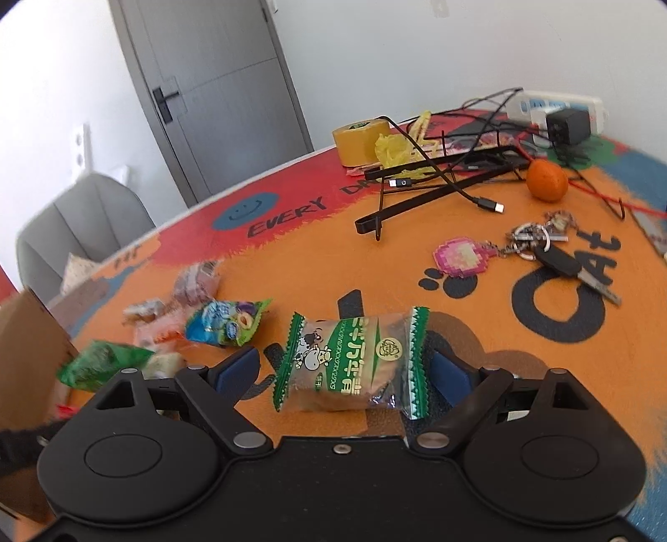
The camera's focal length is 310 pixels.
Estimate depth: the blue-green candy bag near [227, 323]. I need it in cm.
19.0
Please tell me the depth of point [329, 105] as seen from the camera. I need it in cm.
137.7
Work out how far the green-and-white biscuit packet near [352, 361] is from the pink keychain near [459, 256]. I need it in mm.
118
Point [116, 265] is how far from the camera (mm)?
407
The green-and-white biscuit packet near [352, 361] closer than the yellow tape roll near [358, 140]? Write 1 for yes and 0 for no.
1
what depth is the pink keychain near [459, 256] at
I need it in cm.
21.2
